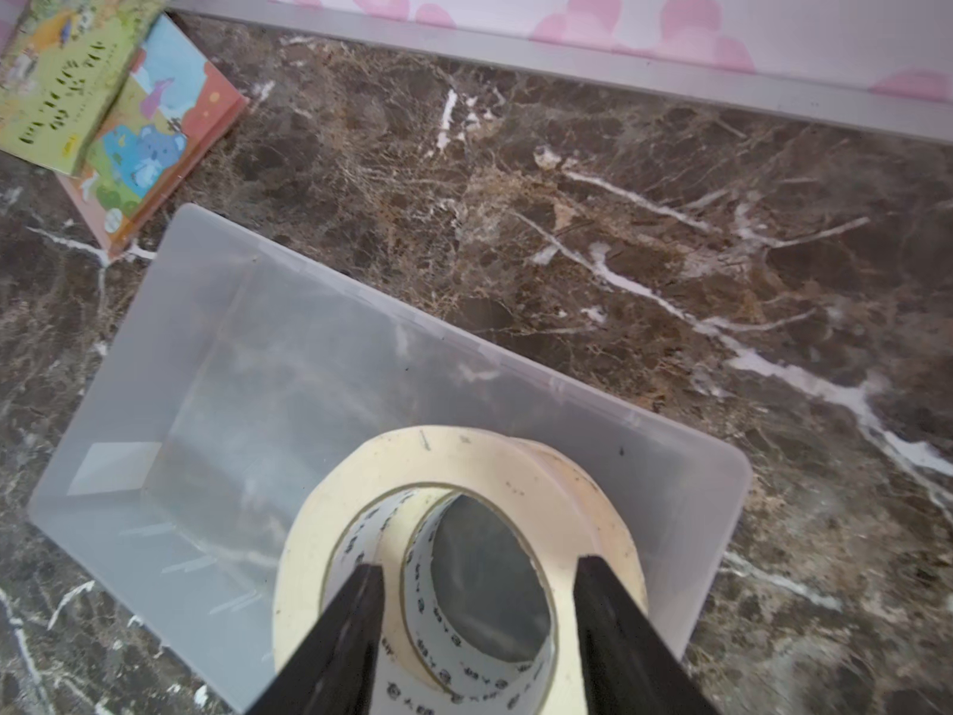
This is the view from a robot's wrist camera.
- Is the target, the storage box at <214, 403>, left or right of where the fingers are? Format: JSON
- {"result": "left"}
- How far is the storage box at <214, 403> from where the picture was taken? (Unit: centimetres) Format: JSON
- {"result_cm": 25.7}
